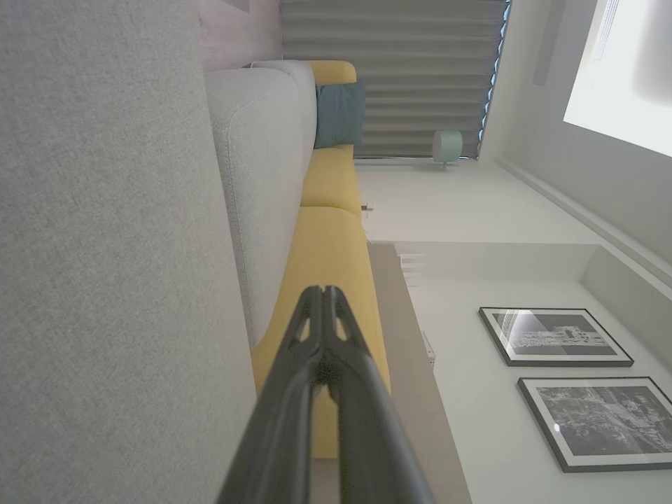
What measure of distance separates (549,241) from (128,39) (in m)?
2.453

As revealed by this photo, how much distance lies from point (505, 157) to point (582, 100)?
0.990m

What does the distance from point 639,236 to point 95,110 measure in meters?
2.773

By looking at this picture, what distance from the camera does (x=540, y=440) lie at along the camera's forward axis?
1.304 meters

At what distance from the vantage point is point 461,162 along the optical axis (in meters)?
3.793

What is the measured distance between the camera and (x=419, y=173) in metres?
3.385

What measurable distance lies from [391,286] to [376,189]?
142.4 cm

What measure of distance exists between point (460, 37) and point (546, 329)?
282.0 centimetres

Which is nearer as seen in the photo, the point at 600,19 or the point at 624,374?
the point at 624,374

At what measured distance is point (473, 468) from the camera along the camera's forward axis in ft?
3.939

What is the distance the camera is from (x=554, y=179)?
295.9 centimetres

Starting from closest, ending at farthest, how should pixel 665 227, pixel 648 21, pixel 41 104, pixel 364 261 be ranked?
1. pixel 41 104
2. pixel 364 261
3. pixel 665 227
4. pixel 648 21

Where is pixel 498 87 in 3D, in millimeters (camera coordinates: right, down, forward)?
(1584, -1610, 3447)

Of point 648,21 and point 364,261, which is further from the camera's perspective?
point 648,21

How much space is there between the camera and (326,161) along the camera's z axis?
8.091ft

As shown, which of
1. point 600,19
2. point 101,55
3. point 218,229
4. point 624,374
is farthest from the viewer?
point 600,19

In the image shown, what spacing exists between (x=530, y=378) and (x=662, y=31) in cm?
239.1

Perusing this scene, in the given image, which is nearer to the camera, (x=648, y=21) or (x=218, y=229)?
(x=218, y=229)

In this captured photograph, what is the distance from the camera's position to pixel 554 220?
2477 millimetres

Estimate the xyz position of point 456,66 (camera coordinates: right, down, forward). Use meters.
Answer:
(1.166, -1.795, 3.405)

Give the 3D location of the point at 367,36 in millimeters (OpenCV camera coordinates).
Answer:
(288, -2014, 3263)

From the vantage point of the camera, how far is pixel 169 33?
27.3 cm

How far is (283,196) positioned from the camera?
2.967 feet
